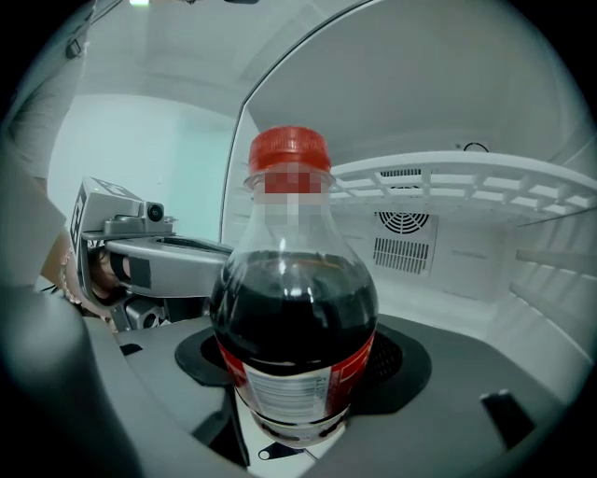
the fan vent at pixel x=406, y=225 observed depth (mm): 189
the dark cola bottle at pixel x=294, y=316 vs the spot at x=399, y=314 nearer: dark cola bottle at pixel x=294, y=316
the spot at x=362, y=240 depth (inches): 9.9
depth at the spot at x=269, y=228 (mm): 84
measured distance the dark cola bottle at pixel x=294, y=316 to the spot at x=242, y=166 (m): 0.222
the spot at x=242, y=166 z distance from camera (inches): 7.9
